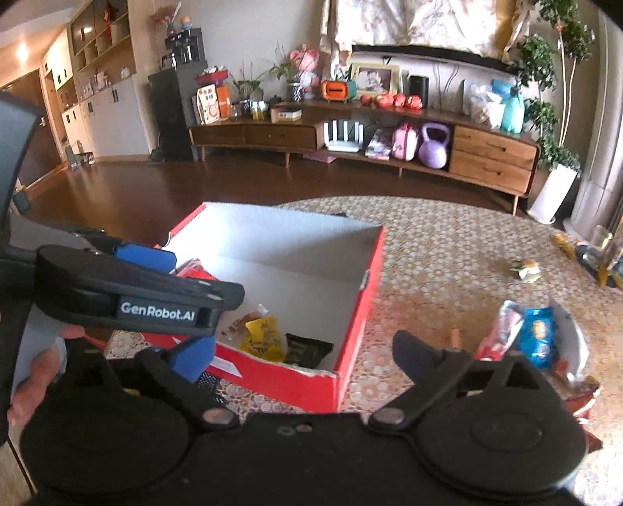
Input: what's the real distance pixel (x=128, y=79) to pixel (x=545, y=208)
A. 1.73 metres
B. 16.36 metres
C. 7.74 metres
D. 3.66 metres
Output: D. 3.66 metres
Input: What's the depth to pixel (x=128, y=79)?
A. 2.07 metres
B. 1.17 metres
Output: A. 2.07 metres
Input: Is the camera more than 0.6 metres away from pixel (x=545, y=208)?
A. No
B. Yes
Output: B. Yes
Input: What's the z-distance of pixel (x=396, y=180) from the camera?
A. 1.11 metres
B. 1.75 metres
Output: B. 1.75 metres
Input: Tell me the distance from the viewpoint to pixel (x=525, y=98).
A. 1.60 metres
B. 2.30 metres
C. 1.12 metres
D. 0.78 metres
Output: C. 1.12 metres
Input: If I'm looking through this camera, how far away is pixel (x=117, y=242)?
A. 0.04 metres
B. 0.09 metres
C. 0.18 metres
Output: C. 0.18 metres
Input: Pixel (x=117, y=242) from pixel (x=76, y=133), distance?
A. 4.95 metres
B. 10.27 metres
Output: A. 4.95 metres
